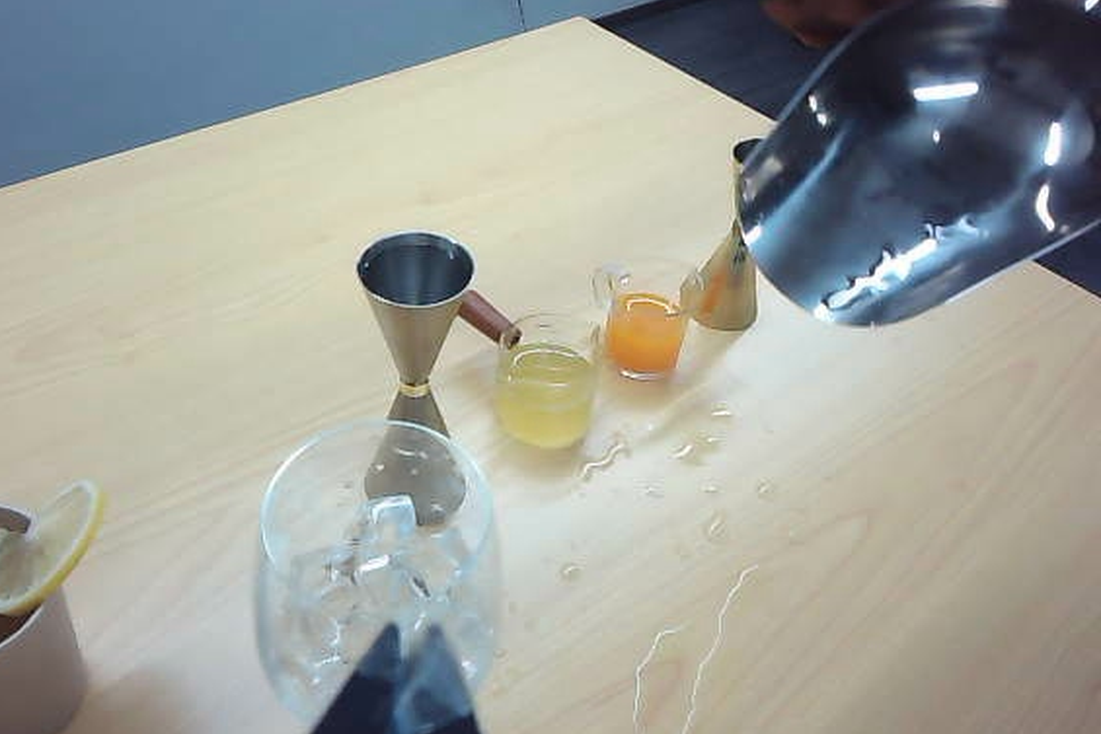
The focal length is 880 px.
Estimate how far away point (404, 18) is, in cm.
221.5
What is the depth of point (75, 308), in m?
0.588
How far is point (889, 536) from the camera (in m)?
0.494
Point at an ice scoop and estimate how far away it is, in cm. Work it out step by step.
Location: (926, 160)
Endpoints: (869, 21), (992, 275)
Size in the image = √((992 − 869)² + (275 − 21)²) = 282 px
Real size ≈ 10.4 cm
Depth = focal length × real size ÷ size in the image = 880 × 10.4 ÷ 282 = 32.5 cm
